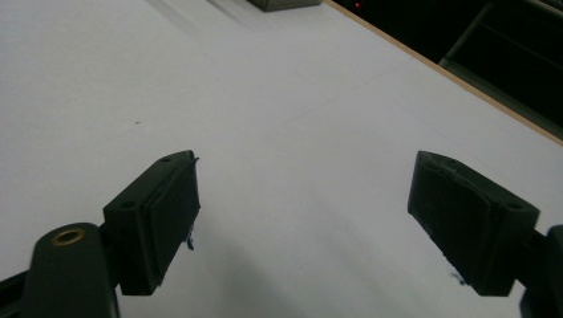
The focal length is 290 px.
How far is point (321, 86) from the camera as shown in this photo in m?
0.263

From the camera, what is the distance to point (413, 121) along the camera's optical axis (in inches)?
10.72

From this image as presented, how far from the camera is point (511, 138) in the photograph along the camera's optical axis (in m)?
0.314

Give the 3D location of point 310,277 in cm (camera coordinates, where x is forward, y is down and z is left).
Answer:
(13.7, 5.6, -1.4)

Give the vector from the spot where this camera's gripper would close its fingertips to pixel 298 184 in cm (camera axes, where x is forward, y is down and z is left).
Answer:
(6.2, 0.7, -0.2)

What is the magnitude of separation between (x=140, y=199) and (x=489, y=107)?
1.358 ft

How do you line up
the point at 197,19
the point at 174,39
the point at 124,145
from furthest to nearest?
the point at 197,19 > the point at 174,39 > the point at 124,145

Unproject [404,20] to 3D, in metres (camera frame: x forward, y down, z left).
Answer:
(1.530, -0.746, -0.663)

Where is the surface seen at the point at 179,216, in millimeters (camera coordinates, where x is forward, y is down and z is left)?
(84, 17, 29)

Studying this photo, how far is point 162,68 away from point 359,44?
254mm

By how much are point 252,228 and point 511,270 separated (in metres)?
0.104

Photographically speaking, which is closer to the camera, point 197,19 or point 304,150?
point 304,150

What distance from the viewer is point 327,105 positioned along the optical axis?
24.4 centimetres

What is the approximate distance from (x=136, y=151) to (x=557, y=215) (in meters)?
0.324

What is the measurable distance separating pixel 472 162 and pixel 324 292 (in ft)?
0.659

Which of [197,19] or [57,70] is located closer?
[57,70]

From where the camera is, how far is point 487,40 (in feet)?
4.288

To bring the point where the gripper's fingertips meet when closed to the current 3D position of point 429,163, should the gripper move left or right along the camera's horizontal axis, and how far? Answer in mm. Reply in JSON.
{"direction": "right", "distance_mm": 39}

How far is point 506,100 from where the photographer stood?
1.364m

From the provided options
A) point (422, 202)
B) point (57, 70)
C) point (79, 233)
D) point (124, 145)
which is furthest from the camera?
point (57, 70)

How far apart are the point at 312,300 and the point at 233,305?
3.6cm

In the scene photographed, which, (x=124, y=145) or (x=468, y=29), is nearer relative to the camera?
(x=124, y=145)

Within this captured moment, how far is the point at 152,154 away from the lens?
0.157 meters

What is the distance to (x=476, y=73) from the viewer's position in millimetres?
1400

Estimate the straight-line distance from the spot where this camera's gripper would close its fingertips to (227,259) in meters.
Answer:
0.053

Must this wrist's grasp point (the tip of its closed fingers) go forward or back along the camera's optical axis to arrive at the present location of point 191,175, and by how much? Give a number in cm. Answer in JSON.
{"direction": "back", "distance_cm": 1.8}

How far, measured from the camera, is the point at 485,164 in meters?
0.258
